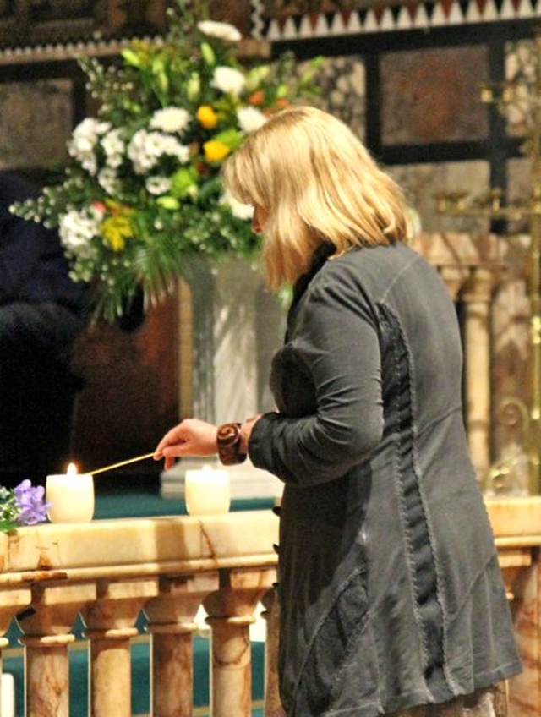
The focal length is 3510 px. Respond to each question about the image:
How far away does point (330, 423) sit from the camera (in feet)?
18.3

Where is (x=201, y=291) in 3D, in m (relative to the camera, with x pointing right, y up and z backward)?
(-0.28, 0.28, -14.45)

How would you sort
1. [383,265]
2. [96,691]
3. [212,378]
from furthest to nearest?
[212,378], [96,691], [383,265]

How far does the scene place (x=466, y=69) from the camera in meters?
16.9

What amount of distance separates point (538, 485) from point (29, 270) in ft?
10.7

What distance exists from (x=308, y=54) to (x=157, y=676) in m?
10.8

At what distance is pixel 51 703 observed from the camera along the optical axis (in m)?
6.71

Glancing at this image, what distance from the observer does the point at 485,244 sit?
52.6ft

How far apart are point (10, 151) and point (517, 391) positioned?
3.73m

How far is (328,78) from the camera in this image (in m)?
17.5

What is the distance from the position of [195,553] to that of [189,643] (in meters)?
0.21

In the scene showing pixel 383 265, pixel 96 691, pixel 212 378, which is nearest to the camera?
pixel 383 265

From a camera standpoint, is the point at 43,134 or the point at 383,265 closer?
the point at 383,265

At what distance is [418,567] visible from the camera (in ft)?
19.3

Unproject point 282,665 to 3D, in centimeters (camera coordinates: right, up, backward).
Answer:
(2, -52, -597)

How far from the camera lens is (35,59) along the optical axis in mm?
18750

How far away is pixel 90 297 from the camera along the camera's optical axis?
1454cm

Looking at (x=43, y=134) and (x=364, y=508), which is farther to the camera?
(x=43, y=134)

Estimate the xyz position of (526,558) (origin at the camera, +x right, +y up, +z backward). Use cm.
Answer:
(57, -44, -776)

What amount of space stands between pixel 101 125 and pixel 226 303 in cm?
126

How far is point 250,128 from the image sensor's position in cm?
1330

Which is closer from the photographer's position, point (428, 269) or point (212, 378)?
point (428, 269)

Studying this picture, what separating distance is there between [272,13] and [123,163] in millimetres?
4142
